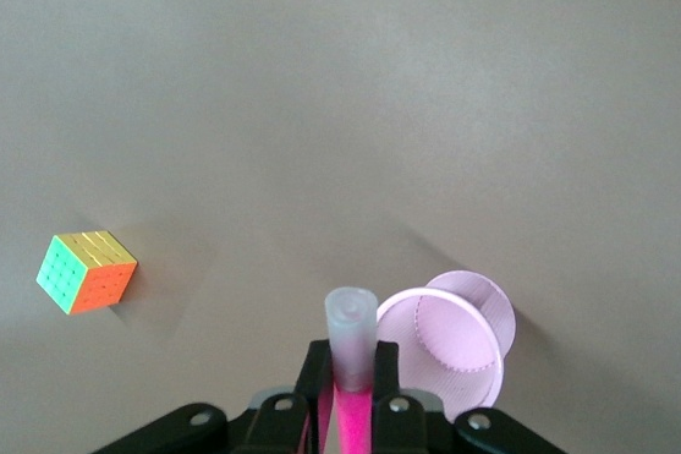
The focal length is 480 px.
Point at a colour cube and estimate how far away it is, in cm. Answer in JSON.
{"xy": [86, 273], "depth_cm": 46.6}
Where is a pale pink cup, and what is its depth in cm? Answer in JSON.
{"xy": [445, 343], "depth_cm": 38.3}
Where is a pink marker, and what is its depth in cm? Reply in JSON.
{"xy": [351, 340], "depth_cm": 14.0}
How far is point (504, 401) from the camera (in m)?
0.372
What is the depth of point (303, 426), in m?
0.111
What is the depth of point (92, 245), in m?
0.501
